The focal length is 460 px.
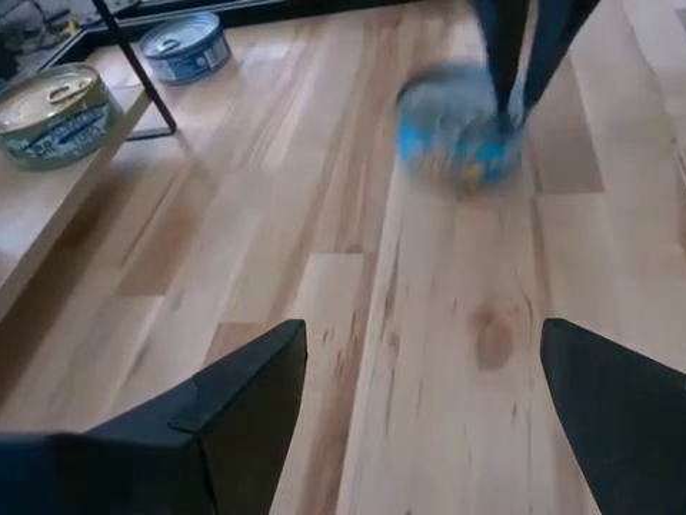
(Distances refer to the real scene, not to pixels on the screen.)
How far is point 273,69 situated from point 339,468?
0.385 m

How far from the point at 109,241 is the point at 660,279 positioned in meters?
0.352

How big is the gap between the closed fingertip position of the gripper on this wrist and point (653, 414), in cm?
5.1

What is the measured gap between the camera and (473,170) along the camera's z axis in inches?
11.14

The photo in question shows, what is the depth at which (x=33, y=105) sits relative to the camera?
0.343 metres

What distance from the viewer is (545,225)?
25.6 cm

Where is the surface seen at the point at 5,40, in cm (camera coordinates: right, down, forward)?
(-233.9, -150.8, 345.7)

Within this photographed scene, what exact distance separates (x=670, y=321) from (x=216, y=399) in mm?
217

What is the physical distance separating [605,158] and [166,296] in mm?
288

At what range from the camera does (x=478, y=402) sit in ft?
0.665

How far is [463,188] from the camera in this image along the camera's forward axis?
11.49 inches

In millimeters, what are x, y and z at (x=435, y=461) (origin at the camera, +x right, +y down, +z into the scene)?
(39, 87, 192)

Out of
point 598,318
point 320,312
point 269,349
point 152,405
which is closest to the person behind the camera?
point 152,405

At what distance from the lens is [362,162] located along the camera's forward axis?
1.100 feet

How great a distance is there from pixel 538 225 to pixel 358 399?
0.141 meters

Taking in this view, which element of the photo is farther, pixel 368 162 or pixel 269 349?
pixel 368 162

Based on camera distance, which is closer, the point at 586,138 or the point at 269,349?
the point at 269,349

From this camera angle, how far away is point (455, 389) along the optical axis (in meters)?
0.210

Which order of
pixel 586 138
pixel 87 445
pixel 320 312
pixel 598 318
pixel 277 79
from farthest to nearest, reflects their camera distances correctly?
pixel 277 79, pixel 586 138, pixel 320 312, pixel 598 318, pixel 87 445

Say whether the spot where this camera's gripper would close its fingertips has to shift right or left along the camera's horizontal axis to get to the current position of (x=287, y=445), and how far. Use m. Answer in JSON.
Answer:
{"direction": "left", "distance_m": 0.032}

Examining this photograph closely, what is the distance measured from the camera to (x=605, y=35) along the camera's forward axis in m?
0.365

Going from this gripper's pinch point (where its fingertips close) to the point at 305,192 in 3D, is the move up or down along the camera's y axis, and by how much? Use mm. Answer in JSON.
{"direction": "up", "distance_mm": 66}

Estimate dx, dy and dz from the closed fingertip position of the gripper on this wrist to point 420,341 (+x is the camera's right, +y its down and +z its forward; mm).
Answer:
(19, 22, 122)

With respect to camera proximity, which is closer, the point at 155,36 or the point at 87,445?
the point at 87,445

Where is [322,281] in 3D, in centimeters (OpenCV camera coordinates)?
(-1.1, 1.4, 27.3)

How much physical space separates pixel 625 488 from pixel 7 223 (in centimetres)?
35.6

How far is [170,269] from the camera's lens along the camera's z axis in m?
0.312
